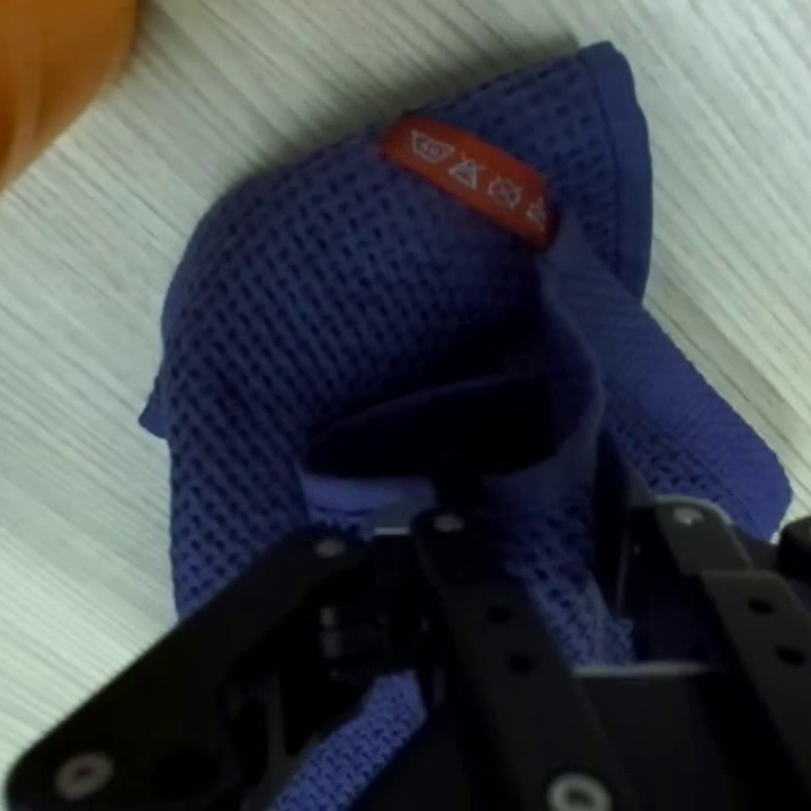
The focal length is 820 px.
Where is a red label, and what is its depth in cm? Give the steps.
Location: (471, 179)
Endpoints: (395, 124), (552, 218)
Size in the image = sqrt((552 - 395)**2 + (218 - 124)**2) = 183 px
Physical size ~ 3.7 cm
Depth = focal length * physical size / size in the image = 820 * 3.7 / 183 = 16.6 cm
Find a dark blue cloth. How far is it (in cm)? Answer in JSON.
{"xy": [321, 337], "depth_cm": 18.1}
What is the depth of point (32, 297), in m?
0.22
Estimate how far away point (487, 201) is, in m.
0.17
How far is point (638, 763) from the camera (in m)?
0.08
